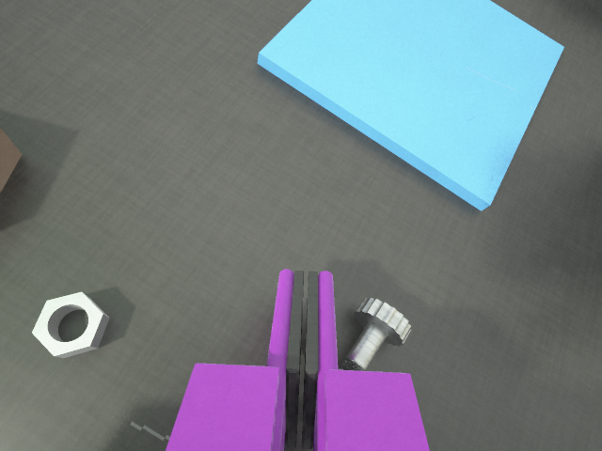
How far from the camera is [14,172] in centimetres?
10.9

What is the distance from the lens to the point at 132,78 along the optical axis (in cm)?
12.7

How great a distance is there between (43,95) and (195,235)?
0.062 meters

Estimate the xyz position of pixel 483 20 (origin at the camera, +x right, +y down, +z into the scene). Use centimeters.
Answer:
(7.4, -8.3, 16.4)

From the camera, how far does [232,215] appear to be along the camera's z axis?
117 mm

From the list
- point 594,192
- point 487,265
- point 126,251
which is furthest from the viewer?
point 594,192

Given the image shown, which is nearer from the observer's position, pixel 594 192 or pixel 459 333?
pixel 459 333

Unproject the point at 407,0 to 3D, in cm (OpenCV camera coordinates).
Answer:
(4.2, -8.9, 15.9)

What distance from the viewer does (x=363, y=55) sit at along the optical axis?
0.143 metres

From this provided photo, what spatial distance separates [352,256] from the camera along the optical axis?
12.0 cm

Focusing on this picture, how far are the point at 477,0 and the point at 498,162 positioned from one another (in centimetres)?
7.8

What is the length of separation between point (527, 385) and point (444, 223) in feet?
0.171

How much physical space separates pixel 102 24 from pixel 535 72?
0.522ft

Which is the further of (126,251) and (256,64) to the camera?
(256,64)

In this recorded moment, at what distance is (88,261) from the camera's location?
0.105 meters

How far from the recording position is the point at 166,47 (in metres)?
0.134

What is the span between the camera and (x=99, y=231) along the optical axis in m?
0.108
